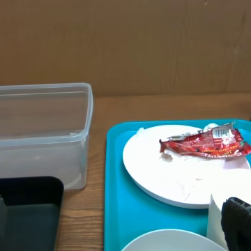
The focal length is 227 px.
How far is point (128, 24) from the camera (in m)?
0.528
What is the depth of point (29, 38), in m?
0.548
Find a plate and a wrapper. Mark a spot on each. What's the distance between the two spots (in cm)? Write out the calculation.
Plate: pixel (170, 177), depth: about 33.5 cm
Wrapper: pixel (202, 142), depth: about 34.5 cm
Difference in the image plane: about 7.2 cm
Depth difference = 34.5 - 33.5 = 1.0 cm
Straight-line distance = sqrt(difference in the image plane^2 + depth difference^2) = sqrt(7.2^2 + 1.0^2) = 7.3 cm
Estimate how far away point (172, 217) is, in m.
0.280
